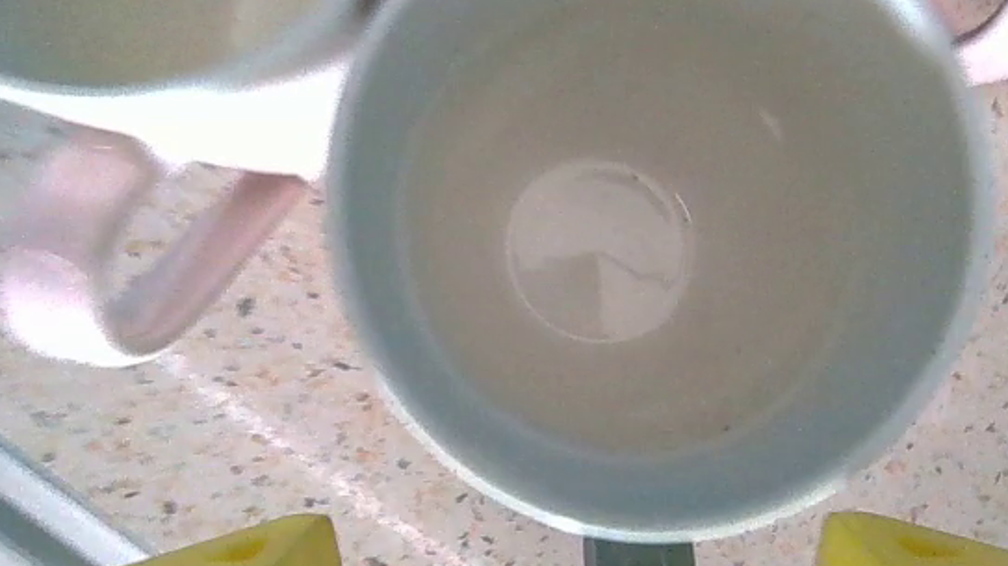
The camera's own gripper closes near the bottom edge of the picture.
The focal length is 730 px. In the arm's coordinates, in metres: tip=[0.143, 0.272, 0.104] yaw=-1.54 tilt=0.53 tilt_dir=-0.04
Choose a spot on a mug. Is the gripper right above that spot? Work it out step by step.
Mug: pixel (108, 23)
Going straight down, the gripper lands at: (574, 532)
Error right in the picture ≈ -0.082 m
Error up in the picture ≈ 0.085 m
Picture right, in the arm's axes = (cos(yaw), sin(yaw)) = (cos(-1.54), sin(-1.54)) = (0.031, -1.000)
Picture up, in the arm's axes = (-sin(yaw), cos(yaw)) = (1.000, 0.031)
Move = error right × picture right + error up × picture up = -0.082 × (0.031, -1.000) + 0.085 × (1.000, 0.031) = (0.082, 0.085) m
Goal = tip + move = (0.143, 0.272) + (0.082, 0.085) = (0.225, 0.357) m
Length of the move = √(0.082² + 0.085²) = 0.118 m
Lined up (within 0.02 m)? 0.118 ≥ 0.02, so no
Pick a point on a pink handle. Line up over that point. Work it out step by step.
Pink handle: pixel (88, 190)
Going straight down, the gripper lands at: (574, 532)
Error right in the picture ≈ -0.067 m
Error up in the picture ≈ 0.048 m
Picture right, in the arm's axes = (cos(yaw), sin(yaw)) = (cos(-1.54), sin(-1.54)) = (0.031, -1.000)
Picture up, in the arm's axes = (-sin(yaw), cos(yaw)) = (1.000, 0.031)
Move = error right × picture right + error up × picture up = -0.067 × (0.031, -1.000) + 0.048 × (1.000, 0.031) = (0.046, 0.068) m
Goal = tip + move = (0.143, 0.272) + (0.046, 0.068) = (0.189, 0.340) m
Length of the move = √(0.046² + 0.068²) = 0.082 m
Already lined up (within 0.02 m)? 0.082 ≥ 0.02, so no
